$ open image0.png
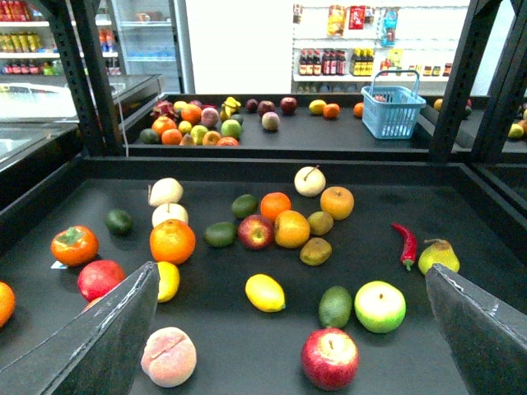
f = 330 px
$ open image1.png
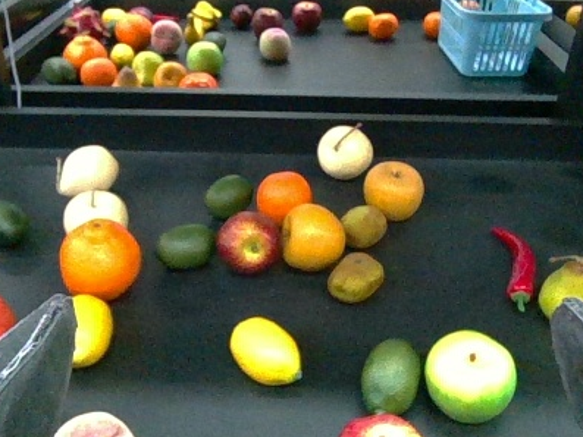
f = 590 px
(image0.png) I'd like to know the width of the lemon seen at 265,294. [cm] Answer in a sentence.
Width-wise, the lemon seen at 265,294 comes in at 6.3 centimetres.

